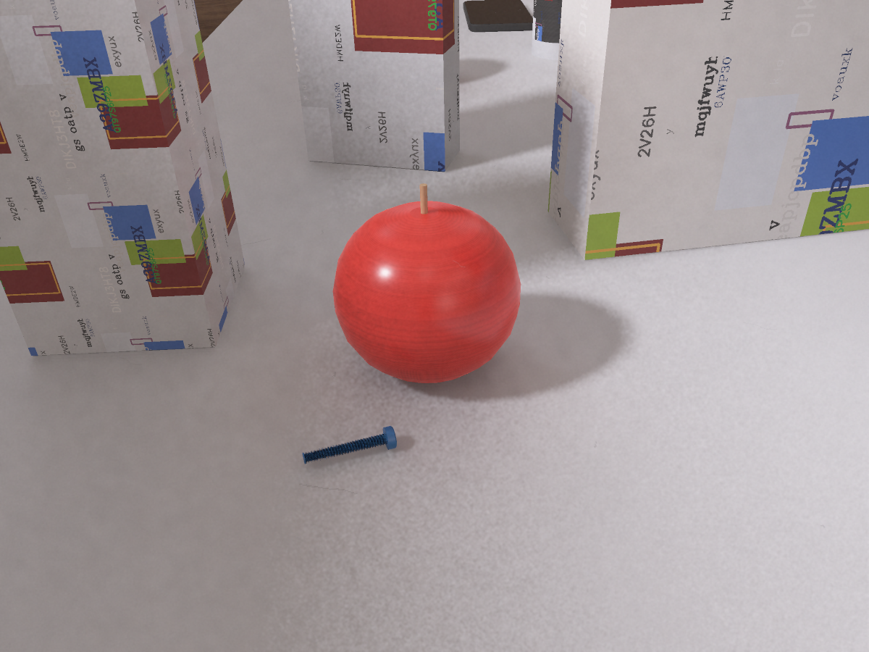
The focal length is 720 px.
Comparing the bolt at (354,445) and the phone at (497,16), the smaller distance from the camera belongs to the bolt.
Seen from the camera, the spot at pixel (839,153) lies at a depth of 34.0 centimetres.
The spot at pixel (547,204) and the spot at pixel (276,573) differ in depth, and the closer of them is the spot at pixel (276,573).
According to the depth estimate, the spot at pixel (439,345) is 23.7 centimetres from the camera.
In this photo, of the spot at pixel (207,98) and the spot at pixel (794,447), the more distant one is the spot at pixel (207,98).
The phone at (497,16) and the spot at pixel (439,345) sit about 69.1 centimetres from each other.
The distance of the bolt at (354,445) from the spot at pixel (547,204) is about 21.9 centimetres.
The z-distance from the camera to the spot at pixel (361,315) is 24.0 centimetres.
